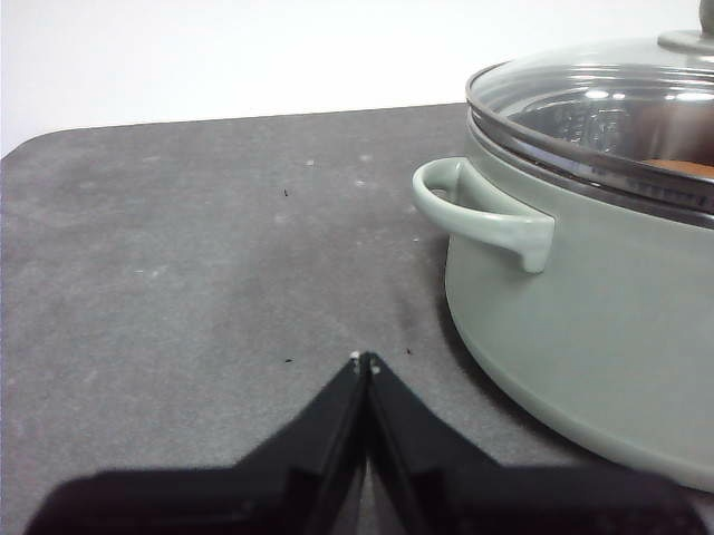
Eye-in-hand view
The camera depth at the lid at pixel (591, 96) is 32.4 centimeters.
Of the pot at pixel (591, 322) and the spot at (374, 76), the lower depth value goes to the pot at pixel (591, 322).
In this image, the depth of the spot at (243, 47) is roughly 68.9 centimeters.
The spot at (164, 214) is at a depth of 47.4 centimeters.
